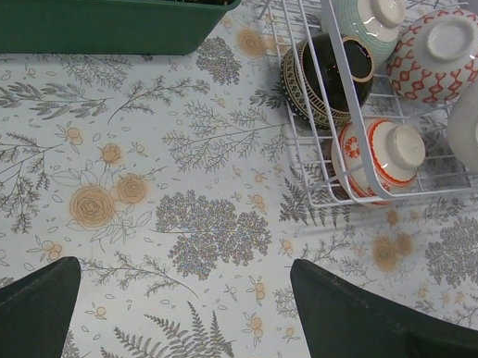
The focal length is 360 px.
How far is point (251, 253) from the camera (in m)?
0.382
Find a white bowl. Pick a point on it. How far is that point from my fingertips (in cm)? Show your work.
Where the fingertips would meet: at (184, 266), depth ≈ 14.9 cm
White bowl: at (470, 119), depth ≈ 39.1 cm
Ahead = object depth - fingertip depth = 39.1 - 14.9 = 24.2 cm
Right of the fingertips ≈ 30.9 cm
Down from the fingertips ≈ -13.0 cm
Straight-line distance = √(ahead² + right² + down²) = √(24.2² + 30.9² + (-13.0)²) = 41.3 cm
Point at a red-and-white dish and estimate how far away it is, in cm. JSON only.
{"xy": [441, 55], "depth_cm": 42.4}
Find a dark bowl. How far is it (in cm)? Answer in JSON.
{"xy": [360, 62], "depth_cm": 38.9}
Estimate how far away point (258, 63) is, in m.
0.442
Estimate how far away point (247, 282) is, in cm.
37.3
